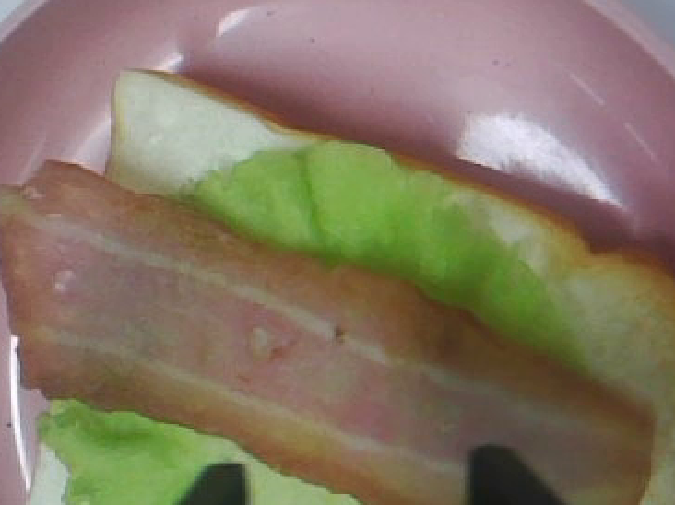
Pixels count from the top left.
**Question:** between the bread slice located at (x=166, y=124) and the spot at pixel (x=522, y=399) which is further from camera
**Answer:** bread slice located at (x=166, y=124)

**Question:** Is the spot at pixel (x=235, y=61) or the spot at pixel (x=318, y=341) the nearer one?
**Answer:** spot at pixel (x=318, y=341)

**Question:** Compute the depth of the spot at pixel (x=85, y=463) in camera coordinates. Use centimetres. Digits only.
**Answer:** 19.8

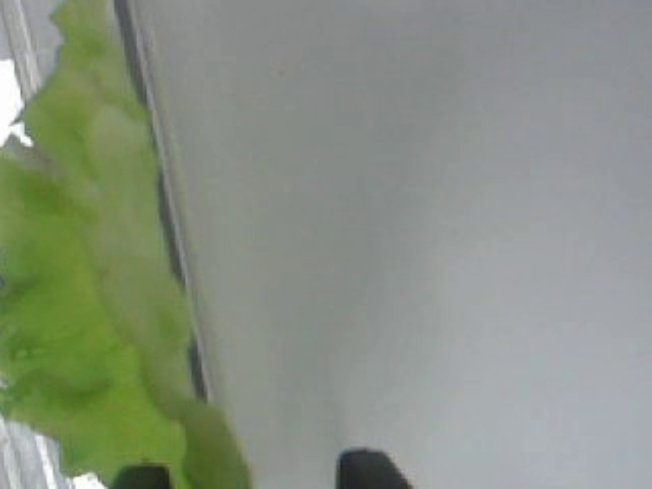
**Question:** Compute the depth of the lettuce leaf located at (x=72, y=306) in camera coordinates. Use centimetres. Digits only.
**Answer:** 17.4

